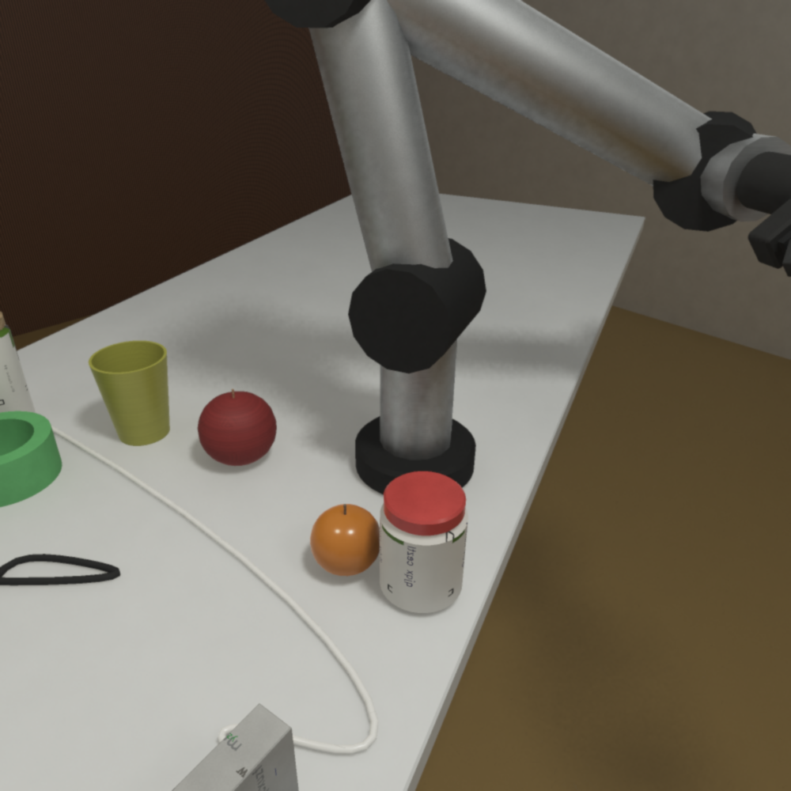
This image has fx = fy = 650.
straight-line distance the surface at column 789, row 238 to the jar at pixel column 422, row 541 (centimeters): 37.5
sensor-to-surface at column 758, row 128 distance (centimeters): 271.2
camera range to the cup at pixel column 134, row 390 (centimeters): 70.1
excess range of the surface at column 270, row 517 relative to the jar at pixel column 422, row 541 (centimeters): 14.4
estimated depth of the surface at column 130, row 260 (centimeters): 332.0
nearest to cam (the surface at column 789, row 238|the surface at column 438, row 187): surface at column 789, row 238
